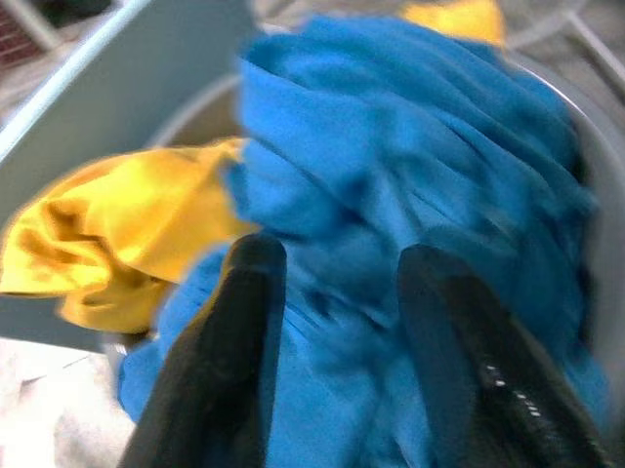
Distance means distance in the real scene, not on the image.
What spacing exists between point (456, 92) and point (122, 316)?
223 mm

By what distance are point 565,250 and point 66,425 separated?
1.032 metres

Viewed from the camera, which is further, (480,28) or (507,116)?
(480,28)

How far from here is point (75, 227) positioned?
23.8 centimetres

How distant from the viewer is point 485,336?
64 millimetres

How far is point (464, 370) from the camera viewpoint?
63 millimetres

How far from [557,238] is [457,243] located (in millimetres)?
79

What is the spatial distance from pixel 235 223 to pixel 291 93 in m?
0.072

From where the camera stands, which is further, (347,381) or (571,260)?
(571,260)

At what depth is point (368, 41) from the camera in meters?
0.195

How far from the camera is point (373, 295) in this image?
0.153 m

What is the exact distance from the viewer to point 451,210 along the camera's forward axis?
14.7 centimetres

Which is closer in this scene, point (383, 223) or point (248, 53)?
point (383, 223)

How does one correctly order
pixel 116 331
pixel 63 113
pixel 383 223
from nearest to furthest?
pixel 383 223
pixel 116 331
pixel 63 113

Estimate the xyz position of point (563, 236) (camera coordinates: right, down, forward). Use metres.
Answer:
(0.124, 0.001, 0.194)

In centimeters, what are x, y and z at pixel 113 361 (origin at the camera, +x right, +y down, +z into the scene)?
(-11.6, 7.4, 22.8)

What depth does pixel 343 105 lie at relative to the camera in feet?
0.574

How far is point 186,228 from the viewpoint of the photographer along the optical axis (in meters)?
0.209

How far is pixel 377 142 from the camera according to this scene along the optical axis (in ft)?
0.530

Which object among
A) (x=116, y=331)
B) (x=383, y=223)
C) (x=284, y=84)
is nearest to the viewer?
(x=383, y=223)

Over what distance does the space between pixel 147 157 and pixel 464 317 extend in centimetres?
19.4

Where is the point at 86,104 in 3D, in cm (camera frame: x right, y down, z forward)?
(-17.7, -10.2, 30.5)

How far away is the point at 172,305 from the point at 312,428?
0.301 feet
